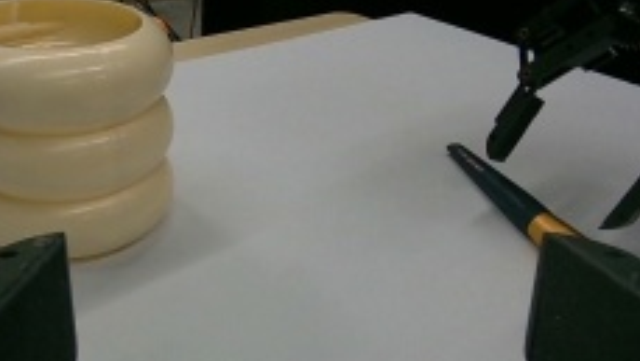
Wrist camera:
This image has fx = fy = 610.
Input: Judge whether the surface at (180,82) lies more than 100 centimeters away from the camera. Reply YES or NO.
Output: NO
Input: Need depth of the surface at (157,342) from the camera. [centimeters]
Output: It's about 23.8 centimeters away.
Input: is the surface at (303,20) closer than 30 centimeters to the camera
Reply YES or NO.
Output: NO
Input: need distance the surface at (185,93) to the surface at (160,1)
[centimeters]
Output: Straight line: 148.1 centimeters.
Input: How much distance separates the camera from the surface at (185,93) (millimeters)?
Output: It's roughly 461 millimeters from the lens.
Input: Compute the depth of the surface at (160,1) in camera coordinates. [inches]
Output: Depth: 71.4 inches.
